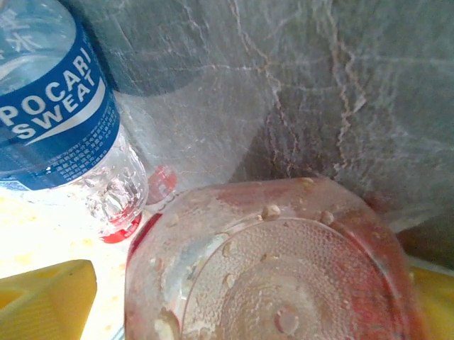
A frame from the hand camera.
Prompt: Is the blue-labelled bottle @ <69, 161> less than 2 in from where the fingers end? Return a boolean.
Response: false

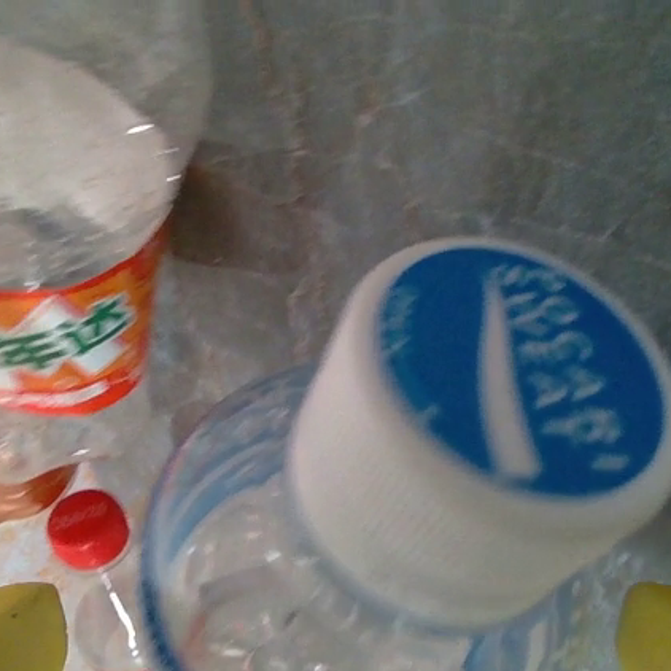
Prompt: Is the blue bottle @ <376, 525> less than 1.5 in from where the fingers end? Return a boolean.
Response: false

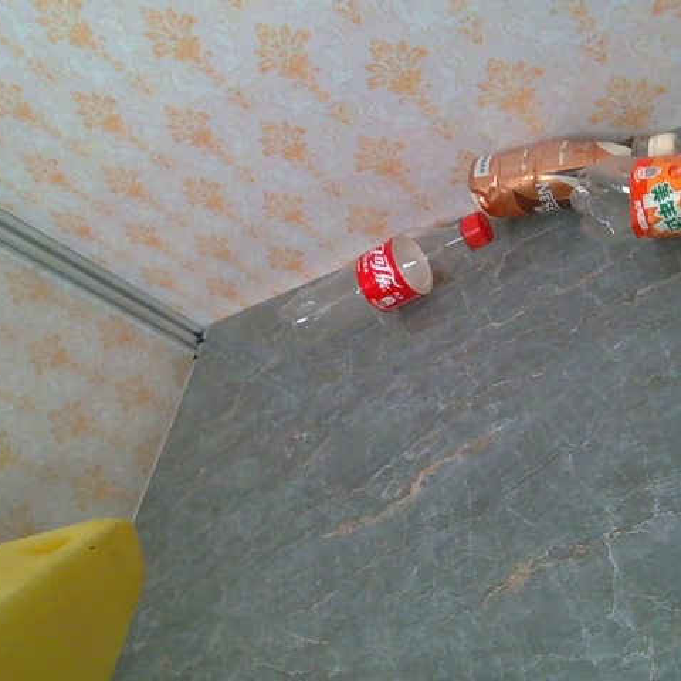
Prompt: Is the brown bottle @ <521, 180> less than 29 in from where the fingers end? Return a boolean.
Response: true

